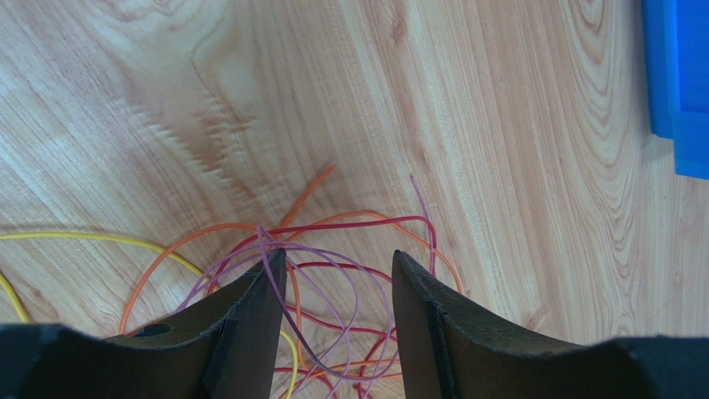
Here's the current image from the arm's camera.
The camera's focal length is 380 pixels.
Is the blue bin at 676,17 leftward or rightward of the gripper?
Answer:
right
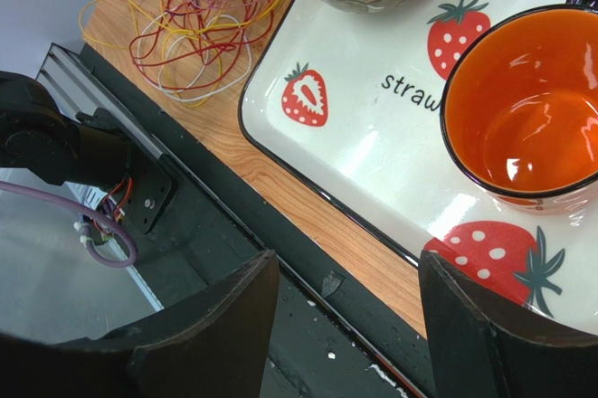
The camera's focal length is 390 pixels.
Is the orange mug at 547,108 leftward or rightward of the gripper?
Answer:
right
